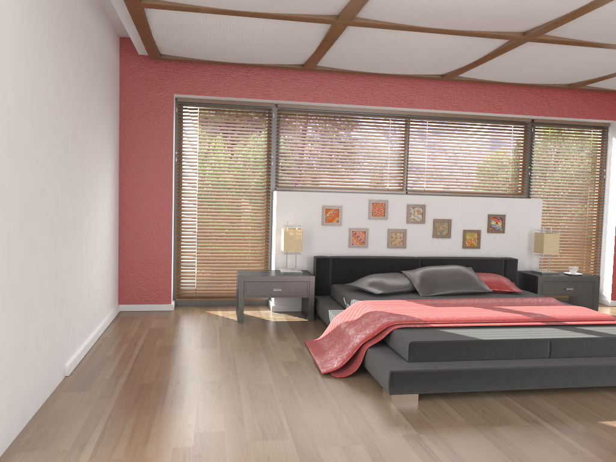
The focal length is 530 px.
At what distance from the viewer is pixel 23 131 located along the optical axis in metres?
2.49

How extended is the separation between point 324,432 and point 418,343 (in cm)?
86

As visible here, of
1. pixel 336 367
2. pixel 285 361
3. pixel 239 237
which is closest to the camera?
pixel 336 367

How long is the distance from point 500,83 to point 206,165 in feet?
10.2

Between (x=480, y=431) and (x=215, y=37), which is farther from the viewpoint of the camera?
(x=215, y=37)

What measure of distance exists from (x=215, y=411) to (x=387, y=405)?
950 millimetres

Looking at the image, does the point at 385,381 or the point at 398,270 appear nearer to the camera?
the point at 385,381

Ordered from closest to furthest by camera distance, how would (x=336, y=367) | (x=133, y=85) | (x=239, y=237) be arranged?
(x=336, y=367) < (x=133, y=85) < (x=239, y=237)

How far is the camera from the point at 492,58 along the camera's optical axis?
451 centimetres

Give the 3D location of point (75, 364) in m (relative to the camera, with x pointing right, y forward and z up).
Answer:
(-1.51, 3.46, -0.86)

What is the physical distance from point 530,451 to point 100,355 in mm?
2783

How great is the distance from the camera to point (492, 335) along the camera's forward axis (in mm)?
3364

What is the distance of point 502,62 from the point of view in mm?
4609

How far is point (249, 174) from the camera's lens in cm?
548

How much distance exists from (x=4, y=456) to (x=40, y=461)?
0.55 ft

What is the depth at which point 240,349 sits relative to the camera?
3.97 metres

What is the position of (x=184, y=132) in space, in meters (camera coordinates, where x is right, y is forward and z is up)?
(-1.23, 5.35, 0.99)

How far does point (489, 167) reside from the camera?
594 centimetres

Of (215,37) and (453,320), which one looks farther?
(215,37)

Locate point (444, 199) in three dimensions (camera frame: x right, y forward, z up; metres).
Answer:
(1.43, 5.58, 0.33)

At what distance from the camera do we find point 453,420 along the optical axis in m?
2.80

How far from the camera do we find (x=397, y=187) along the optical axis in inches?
230

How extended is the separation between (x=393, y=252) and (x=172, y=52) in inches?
113
